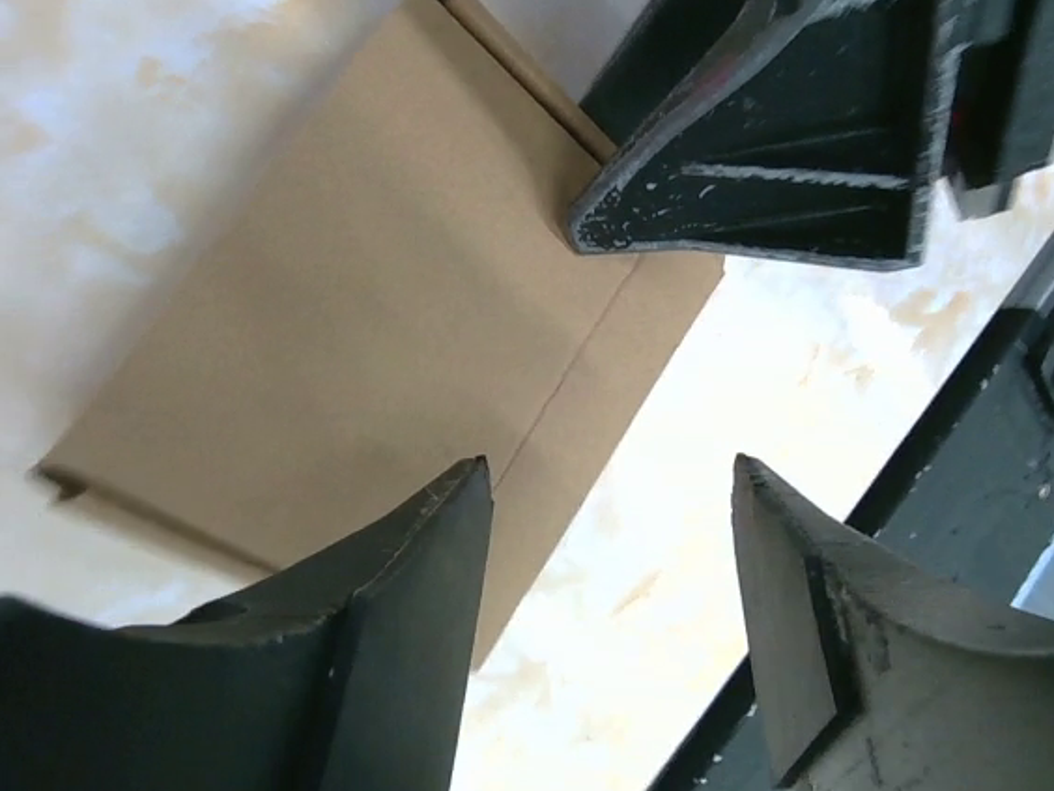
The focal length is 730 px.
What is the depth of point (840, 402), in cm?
28.6
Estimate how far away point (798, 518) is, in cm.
10.7
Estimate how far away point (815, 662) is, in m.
0.09
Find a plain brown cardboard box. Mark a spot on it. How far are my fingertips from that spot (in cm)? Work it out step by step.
Where the fingertips would meet: at (608, 476), depth ≈ 14.9 cm
Plain brown cardboard box: at (397, 320), depth ≈ 16.4 cm
Ahead = object depth - fingertip depth = 16.4 - 14.9 = 1.5 cm
Right of the fingertips ≈ -4.7 cm
Down from the fingertips ≈ -3.3 cm
Total distance = √(ahead² + right² + down²) = √(1.5² + (-4.7)² + (-3.3)²) = 5.9 cm
